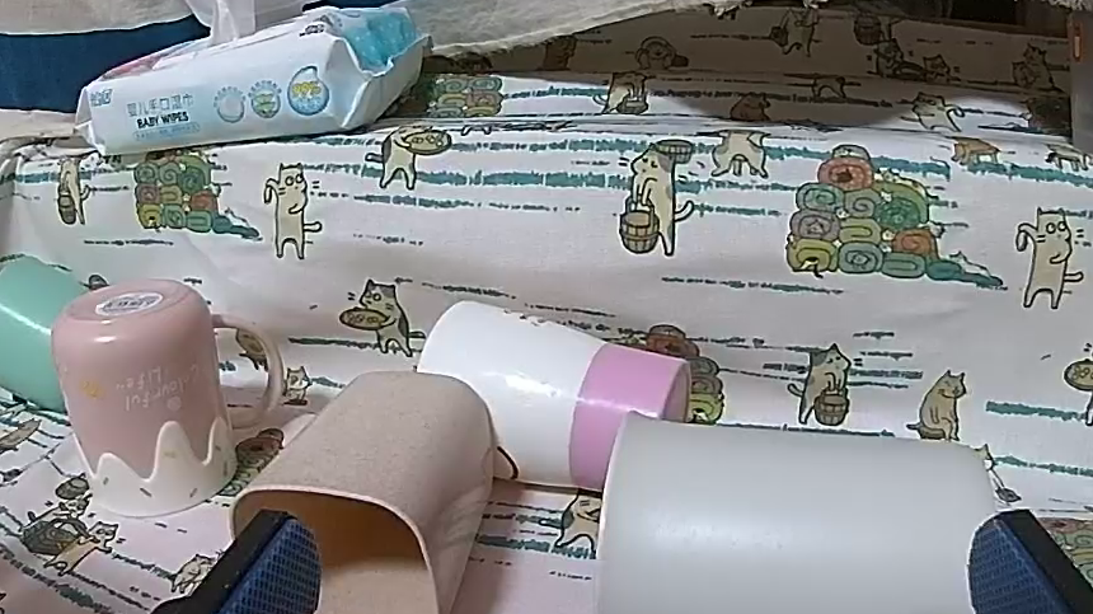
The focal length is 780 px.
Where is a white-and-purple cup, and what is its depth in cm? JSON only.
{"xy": [552, 389], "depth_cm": 31.7}
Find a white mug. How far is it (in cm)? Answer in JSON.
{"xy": [782, 551], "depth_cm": 19.4}
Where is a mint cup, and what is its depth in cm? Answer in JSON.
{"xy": [12, 313], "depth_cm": 37.3}
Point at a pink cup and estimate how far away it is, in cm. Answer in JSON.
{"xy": [139, 409], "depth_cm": 28.4}
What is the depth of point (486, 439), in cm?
29.6
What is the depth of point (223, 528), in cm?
29.6
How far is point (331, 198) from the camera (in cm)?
38.8
